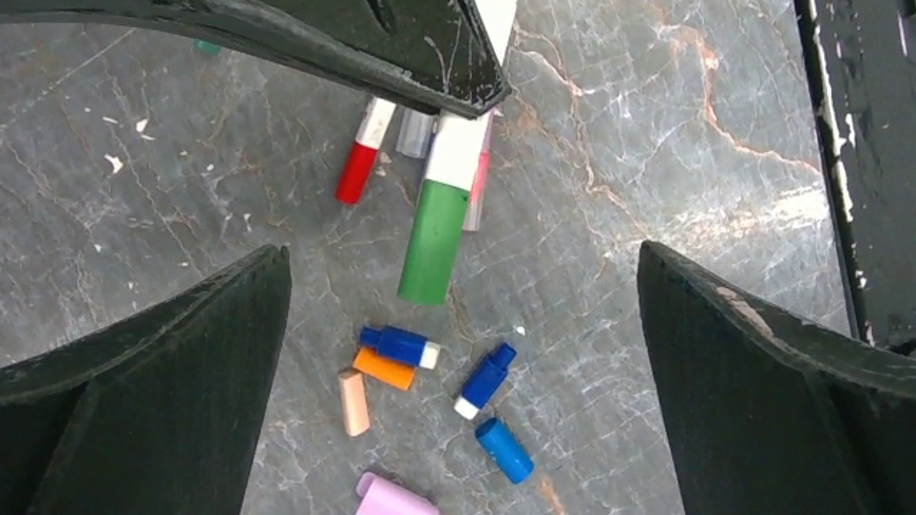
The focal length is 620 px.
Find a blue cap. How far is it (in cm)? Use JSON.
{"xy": [496, 438], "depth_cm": 30.7}
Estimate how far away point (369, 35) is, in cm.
12.9
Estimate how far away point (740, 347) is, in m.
0.09
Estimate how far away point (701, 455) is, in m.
0.11
